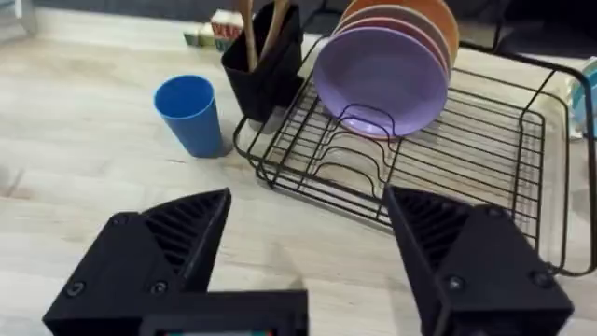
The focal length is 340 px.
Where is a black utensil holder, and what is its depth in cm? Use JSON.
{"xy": [266, 88], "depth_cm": 45.8}
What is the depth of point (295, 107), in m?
0.55
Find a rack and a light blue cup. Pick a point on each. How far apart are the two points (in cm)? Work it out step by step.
Rack: at (476, 160), depth ≈ 49.9 cm
Light blue cup: at (185, 98), depth ≈ 47.8 cm
Offset across the image ≈ 42.7 cm
Depth offset = 49.9 - 47.8 = 2.1 cm
Straight-line distance = sqrt(offset across the image^2 + depth offset^2) = sqrt(42.7^2 + 2.1^2) = 42.8 cm
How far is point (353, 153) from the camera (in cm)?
50.6
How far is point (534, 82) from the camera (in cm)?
58.2
